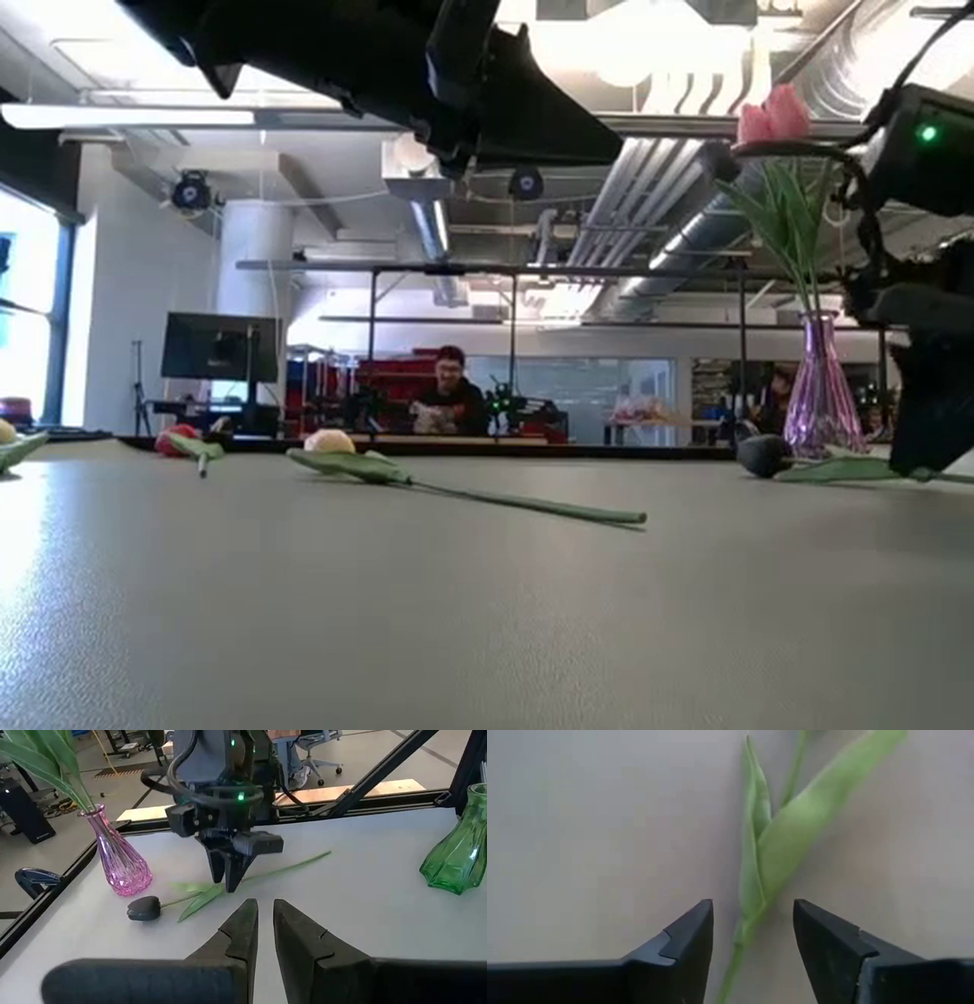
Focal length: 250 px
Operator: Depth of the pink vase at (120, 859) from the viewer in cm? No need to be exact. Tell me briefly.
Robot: Approximately 38 cm.
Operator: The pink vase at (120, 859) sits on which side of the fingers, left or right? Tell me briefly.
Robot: Left!
